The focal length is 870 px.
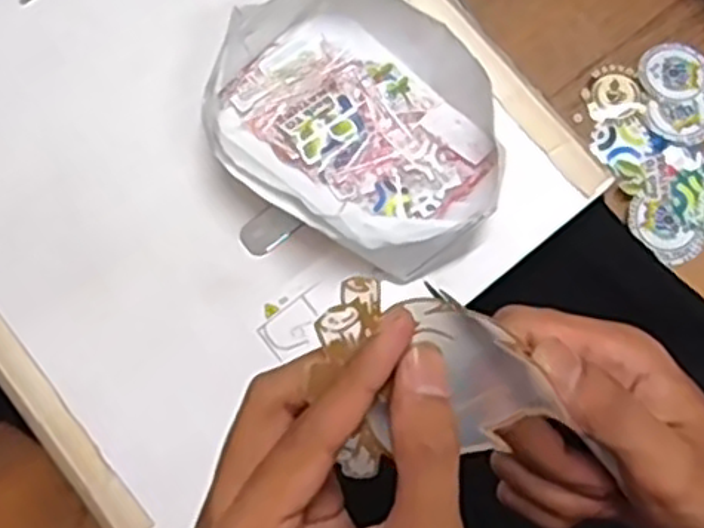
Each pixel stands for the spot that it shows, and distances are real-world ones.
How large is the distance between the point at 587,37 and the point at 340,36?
0.283m

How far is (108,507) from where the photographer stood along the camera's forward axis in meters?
0.540

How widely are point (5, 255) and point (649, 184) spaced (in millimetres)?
516

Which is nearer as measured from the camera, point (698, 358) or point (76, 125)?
point (76, 125)

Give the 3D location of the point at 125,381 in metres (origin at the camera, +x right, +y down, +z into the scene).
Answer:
(-0.145, 0.075, 0.556)

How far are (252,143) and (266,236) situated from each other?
6.3cm

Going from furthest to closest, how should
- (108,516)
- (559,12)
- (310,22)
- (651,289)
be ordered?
(559,12)
(651,289)
(310,22)
(108,516)

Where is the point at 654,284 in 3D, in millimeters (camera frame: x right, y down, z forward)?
(239, 16, 683)

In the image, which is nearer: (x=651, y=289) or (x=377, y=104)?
(x=377, y=104)

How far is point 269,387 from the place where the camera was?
282 mm

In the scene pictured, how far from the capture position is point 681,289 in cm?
68.8

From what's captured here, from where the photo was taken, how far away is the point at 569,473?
1.031 feet

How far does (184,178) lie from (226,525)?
35.0 centimetres

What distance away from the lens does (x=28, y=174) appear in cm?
58.3

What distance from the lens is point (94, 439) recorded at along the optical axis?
1.795 ft

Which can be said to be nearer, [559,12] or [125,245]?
[125,245]

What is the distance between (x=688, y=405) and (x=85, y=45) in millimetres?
470

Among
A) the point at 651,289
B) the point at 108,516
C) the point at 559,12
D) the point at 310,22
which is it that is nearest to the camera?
the point at 108,516

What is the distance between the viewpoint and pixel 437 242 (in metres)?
0.519

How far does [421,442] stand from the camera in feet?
0.848

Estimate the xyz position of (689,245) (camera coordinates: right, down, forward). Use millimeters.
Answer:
(285, -16, 727)

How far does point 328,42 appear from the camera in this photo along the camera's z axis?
596 mm

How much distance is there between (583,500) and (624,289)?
0.387 metres
